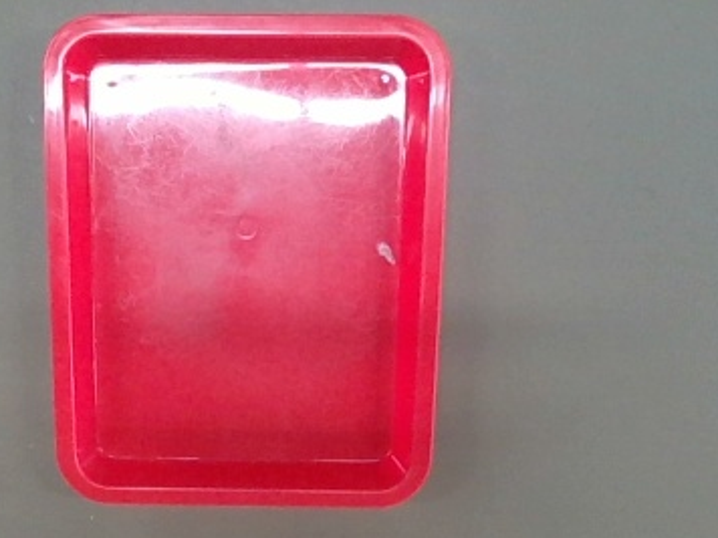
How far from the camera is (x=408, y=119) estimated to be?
21.39 inches

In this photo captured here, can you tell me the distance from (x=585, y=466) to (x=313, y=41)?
360 mm

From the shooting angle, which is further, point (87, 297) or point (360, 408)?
point (360, 408)

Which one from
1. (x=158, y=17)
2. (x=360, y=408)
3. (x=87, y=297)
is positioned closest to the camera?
(x=158, y=17)

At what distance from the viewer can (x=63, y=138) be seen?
0.495 m

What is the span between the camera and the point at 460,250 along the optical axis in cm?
56.2

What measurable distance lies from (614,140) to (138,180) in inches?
12.89

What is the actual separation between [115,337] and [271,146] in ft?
0.573

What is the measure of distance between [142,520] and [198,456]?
0.222 feet

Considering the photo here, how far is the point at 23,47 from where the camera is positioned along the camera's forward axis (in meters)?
0.515

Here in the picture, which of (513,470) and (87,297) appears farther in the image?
(513,470)

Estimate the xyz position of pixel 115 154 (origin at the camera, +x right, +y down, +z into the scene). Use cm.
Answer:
(-16.8, -8.0, 52.9)

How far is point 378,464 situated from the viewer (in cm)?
56.8

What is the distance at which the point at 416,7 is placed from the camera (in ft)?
1.773

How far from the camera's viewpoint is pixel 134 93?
1.724 ft

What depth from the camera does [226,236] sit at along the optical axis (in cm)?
54.4

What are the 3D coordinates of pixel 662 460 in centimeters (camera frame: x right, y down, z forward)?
(22.1, 14.1, 59.6)

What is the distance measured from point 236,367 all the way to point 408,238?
0.151 metres

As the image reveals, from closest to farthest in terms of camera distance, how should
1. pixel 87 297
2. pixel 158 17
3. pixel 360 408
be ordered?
pixel 158 17
pixel 87 297
pixel 360 408

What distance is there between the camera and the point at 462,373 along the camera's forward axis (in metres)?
0.573

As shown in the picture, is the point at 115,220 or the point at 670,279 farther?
the point at 670,279

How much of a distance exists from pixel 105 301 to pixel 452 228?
250 mm

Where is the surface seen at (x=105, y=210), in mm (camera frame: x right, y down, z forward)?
(-177, -41, 532)
